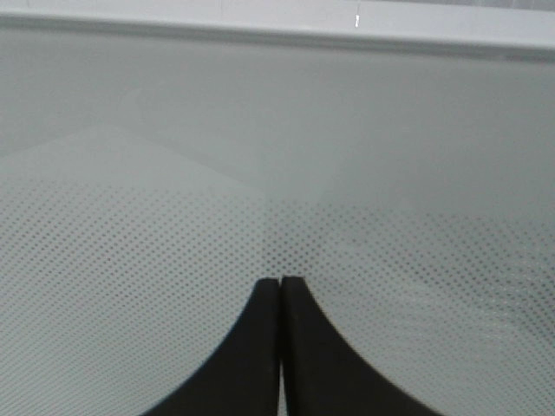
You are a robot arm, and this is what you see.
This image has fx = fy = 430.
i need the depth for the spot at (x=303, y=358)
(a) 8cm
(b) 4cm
(a) 8cm

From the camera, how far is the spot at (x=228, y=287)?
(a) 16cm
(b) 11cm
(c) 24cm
(c) 24cm

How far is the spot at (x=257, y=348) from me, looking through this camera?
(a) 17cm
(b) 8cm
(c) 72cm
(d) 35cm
(b) 8cm

